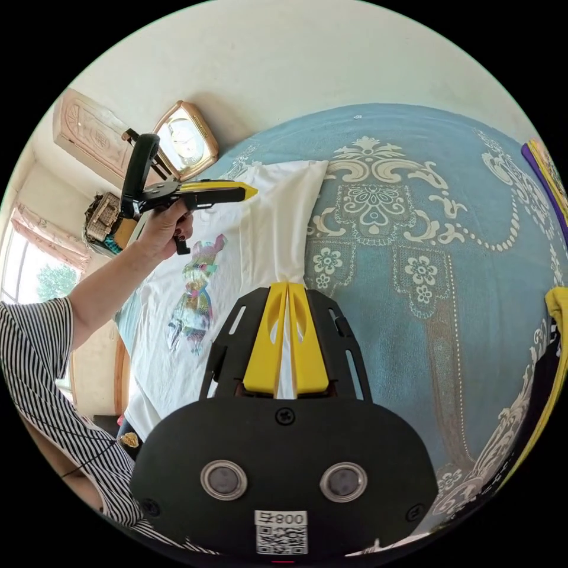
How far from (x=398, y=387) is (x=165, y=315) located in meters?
0.452

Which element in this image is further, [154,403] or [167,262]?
[167,262]

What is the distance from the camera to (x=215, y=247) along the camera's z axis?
0.314 meters

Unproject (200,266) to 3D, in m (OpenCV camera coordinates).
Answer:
(-0.177, -0.048, 0.317)

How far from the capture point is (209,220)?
364 mm

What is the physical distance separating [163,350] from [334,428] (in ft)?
1.305

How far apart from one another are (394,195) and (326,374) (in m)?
0.240

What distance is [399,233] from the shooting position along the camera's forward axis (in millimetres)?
163

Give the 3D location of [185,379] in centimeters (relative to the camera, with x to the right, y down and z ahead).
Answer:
(-17.9, 16.0, 24.0)

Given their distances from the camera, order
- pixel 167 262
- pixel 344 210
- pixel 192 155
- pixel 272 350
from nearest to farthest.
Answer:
pixel 272 350 → pixel 344 210 → pixel 167 262 → pixel 192 155

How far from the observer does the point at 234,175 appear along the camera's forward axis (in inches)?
15.72

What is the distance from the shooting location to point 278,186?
0.280 m

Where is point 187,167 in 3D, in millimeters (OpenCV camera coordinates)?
(-510, -631, 633)

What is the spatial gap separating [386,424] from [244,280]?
237 mm

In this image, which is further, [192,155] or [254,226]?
[192,155]

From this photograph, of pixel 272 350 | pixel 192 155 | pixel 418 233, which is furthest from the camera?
pixel 192 155

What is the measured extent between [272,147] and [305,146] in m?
0.130

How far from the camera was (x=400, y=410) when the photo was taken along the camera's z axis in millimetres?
109

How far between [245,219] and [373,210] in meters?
0.223

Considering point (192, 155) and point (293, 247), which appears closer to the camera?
point (293, 247)

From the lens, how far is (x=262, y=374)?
63mm

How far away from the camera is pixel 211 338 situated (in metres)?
0.240

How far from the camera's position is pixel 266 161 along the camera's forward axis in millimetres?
345
